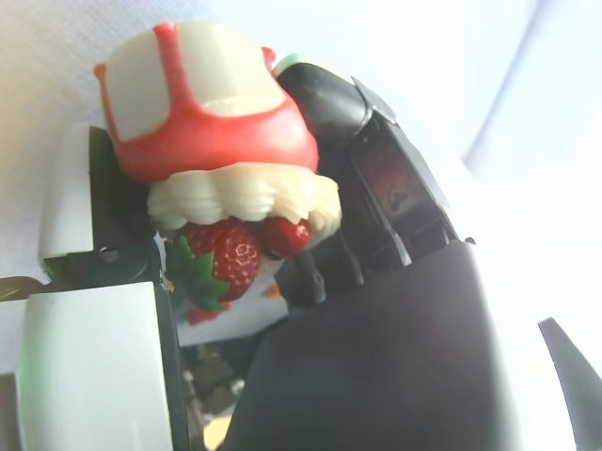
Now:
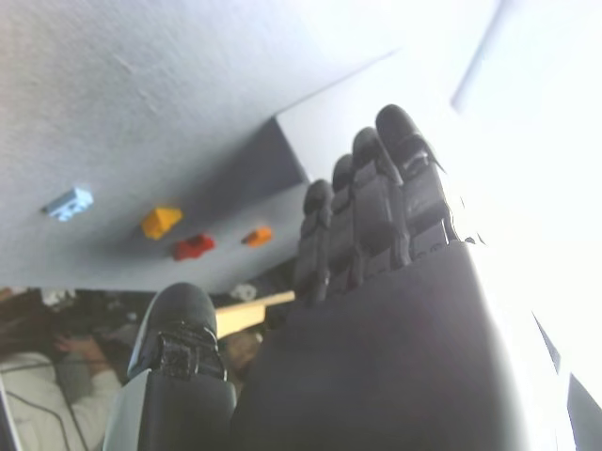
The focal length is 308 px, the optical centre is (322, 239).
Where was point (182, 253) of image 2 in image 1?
[198, 317]
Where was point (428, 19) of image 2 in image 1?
[433, 75]
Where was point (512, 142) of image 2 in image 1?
[550, 183]
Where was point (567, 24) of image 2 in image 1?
out of view
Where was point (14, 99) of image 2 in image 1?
out of view
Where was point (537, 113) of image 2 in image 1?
[579, 154]
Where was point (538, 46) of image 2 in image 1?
[573, 83]
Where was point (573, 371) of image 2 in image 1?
out of view
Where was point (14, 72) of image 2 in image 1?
out of view
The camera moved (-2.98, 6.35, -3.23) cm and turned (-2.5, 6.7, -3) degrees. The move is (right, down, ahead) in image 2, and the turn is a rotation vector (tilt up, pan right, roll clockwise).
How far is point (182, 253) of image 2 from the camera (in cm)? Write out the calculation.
Same point in image 1: (198, 317)
Lens distortion: small
Without the rotation = (198, 317) rotated by (2.5, -6.7, 3) degrees = (152, 299)
Disparity in y = 299 - 253 = 46 px
Pixels from centre = 299 - 239 = 60 px
Depth = (focal length * move down - pixels from centre * move ahead) / disparity = (308 * 6.35 - 60 * (-3.23)) / 46 = (1955.8 - (-193.8)) / 46 = 2149.6 / 46 = 46.7 cm
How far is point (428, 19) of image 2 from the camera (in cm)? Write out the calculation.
Same point in image 1: (433, 75)
Lens distortion: small
Without the rotation = (433, 75) rotated by (2.5, -6.7, 3) degrees = (404, 69)
Disparity in y = 69 - 19 = 50 px
Pixels from centre = 69 - 239 = -170 px
Depth = (focal length * move down - pixels from centre * move ahead) / disparity = (308 * 6.35 - (-170) * (-3.23)) / 50 = (1955.8 - 549.1) / 50 = 1406.7 / 50 = 28.1 cm
